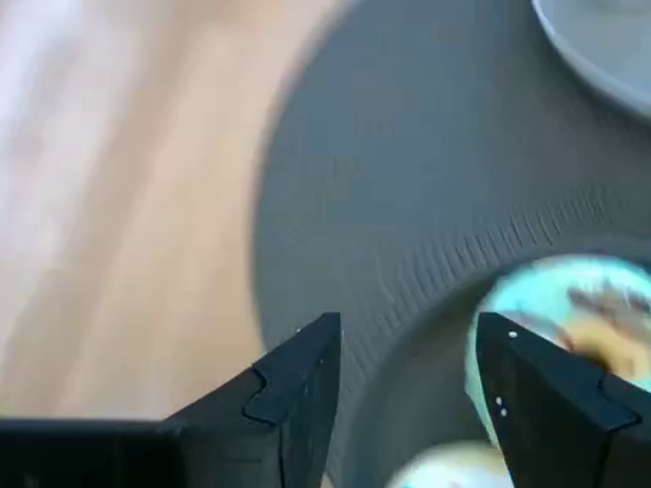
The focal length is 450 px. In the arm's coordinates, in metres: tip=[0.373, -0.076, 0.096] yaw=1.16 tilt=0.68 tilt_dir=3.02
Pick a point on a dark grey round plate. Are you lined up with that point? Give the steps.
Dark grey round plate: pixel (415, 414)
Where the gripper would land if lowered straight down: (431, 362)
Offset right in the picture ~ -0.008 m
Offset up in the picture ~ -0.021 m
Picture right, in the arm's axes = (cos(yaw), sin(yaw)) = (cos(1.16), sin(1.16)) = (0.399, 0.917)
Picture up, in the arm's axes = (-sin(yaw), cos(yaw)) = (-0.917, 0.399)
Move = offset right * picture right + offset up * picture up = -0.008 * (0.399, 0.917) + (-0.021) * (-0.917, 0.399) = (0.016, -0.016) m
Goal = tip + move = (0.373, -0.076) + (0.016, -0.016) = (0.389, -0.092) m
Distance to move = sqrt(0.016**2 + (-0.016)**2) = 0.023 m
Lined up (within 0.02 m)? 0.023 >= 0.02, so no
